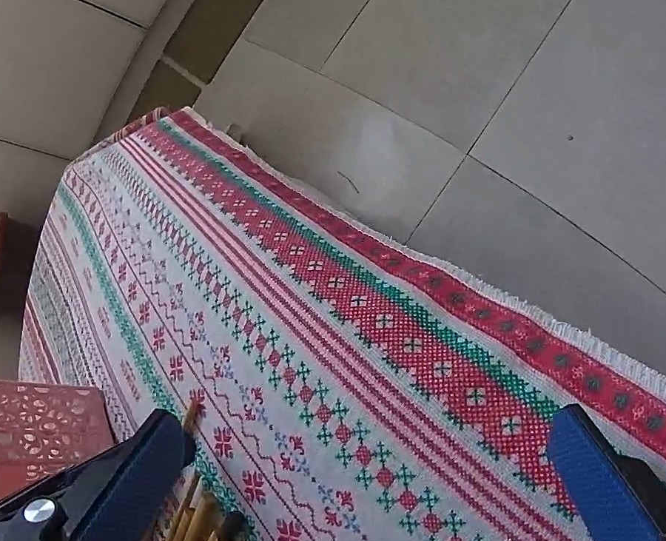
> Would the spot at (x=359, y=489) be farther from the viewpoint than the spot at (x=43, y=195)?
no
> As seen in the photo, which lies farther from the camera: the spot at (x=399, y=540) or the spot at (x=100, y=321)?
the spot at (x=100, y=321)
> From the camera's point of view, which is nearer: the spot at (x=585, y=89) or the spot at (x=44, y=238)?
the spot at (x=585, y=89)
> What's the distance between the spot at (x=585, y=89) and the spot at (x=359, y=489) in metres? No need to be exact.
0.41 m
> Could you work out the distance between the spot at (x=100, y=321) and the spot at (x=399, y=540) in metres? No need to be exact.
0.31 m
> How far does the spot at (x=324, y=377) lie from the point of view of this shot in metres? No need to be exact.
0.17 m
